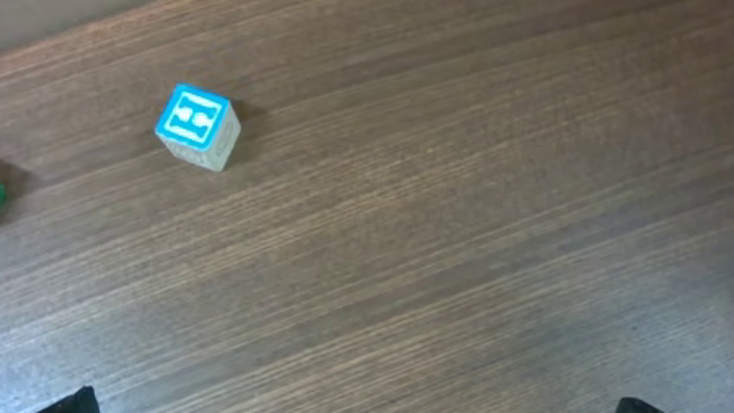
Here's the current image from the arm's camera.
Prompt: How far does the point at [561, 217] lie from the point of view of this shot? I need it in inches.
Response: I'd estimate 11.4 inches.

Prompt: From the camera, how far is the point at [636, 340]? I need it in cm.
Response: It's about 26.8 centimeters away.

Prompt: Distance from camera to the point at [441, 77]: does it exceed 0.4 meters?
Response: No.

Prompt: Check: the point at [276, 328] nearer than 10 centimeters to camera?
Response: No.

